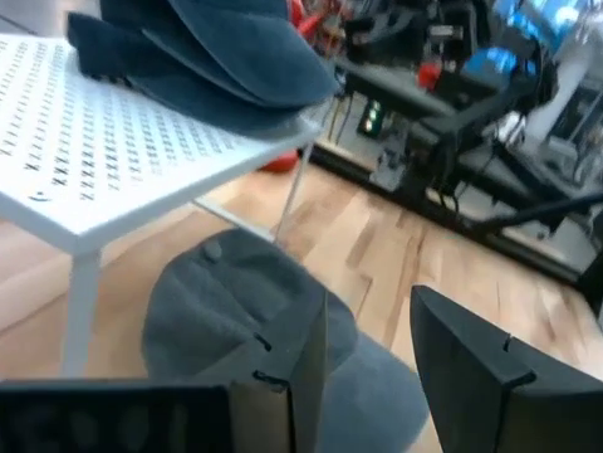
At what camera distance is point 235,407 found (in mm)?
39

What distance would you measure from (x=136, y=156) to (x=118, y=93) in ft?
0.343

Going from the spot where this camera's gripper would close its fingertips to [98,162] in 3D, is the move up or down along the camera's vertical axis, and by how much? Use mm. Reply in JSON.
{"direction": "up", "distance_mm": 54}

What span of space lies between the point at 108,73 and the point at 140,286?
17.6 cm

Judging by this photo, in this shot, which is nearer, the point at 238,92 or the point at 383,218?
the point at 238,92

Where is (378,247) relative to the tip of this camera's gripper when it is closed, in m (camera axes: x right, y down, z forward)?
(0.091, 0.009, 0.456)

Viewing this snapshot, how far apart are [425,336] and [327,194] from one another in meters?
0.581

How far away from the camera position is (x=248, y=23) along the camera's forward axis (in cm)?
32.5

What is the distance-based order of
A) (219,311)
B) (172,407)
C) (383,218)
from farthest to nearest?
(383,218), (219,311), (172,407)

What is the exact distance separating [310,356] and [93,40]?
0.322 m

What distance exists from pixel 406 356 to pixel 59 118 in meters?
0.340

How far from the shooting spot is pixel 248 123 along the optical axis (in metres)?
0.332

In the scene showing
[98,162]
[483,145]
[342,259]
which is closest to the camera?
[98,162]

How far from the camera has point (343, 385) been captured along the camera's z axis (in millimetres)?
288

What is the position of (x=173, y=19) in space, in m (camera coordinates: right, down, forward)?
(-0.099, -0.161, 0.325)

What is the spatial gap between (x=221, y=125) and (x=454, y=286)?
37.6 centimetres

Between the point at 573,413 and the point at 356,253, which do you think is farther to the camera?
the point at 356,253

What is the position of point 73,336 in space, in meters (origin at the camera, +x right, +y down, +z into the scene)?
(-0.111, 0.054, 0.207)

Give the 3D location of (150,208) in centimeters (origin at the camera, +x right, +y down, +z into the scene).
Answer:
(-7.5, -0.9, 20.8)

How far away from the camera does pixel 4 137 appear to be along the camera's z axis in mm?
214

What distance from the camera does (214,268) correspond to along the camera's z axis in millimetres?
329

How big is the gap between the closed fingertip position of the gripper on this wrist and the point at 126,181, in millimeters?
159

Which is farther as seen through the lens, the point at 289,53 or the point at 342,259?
the point at 342,259

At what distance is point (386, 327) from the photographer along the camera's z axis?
41.9 centimetres

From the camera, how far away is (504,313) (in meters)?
0.512

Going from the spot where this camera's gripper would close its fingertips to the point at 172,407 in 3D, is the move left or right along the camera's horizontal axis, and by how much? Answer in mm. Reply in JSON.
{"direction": "left", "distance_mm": 30}

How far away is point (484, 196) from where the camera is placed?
846 mm
